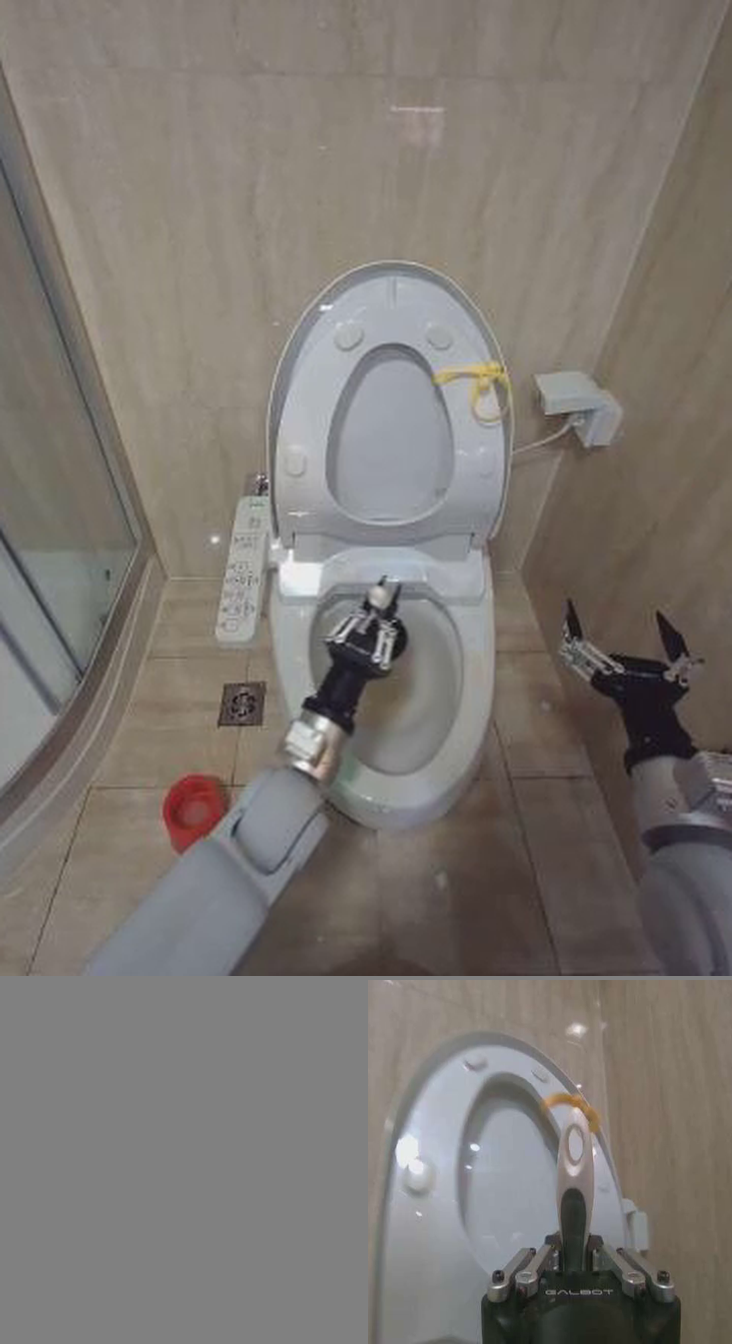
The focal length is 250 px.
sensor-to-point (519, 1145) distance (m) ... 0.495
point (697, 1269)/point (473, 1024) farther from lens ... point (473, 1024)
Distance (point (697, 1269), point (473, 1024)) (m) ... 0.839
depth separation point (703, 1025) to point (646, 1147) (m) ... 0.150
